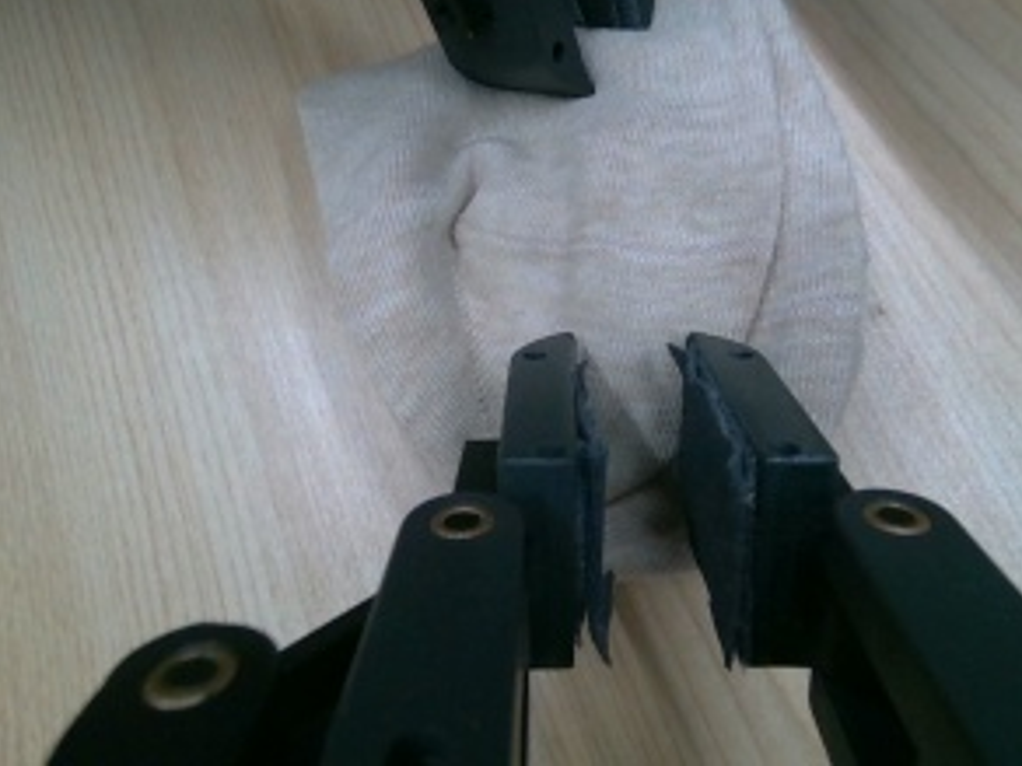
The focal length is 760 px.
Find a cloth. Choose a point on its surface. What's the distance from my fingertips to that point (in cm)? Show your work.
Where the fingertips would meet: pixel (626, 390), depth ≈ 11.2 cm
Cloth: pixel (631, 215), depth ≈ 10.0 cm
Forward = object depth - fingertip depth = 10.0 - 11.2 = -1.2 cm
Right of the fingertips ≈ 0.0 cm
Down from the fingertips ≈ -2.4 cm
Distance = √(forward² + right² + down²) = √((-1.2)² + 0.0² + (-2.4)²) = 2.7 cm
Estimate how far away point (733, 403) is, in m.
0.074
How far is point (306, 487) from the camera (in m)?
0.124
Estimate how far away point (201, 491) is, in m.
0.125
